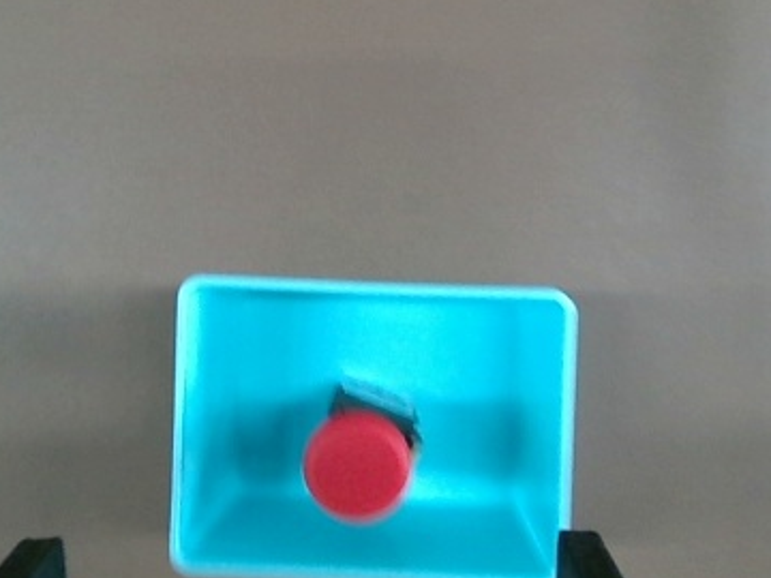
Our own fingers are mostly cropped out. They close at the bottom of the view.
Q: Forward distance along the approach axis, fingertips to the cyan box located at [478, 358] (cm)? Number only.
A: 20.6
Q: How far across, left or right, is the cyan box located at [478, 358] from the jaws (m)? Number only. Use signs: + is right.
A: 0.059
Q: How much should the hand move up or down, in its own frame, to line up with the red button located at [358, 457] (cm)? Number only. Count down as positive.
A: 2.5
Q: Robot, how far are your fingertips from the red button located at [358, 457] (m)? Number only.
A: 0.130
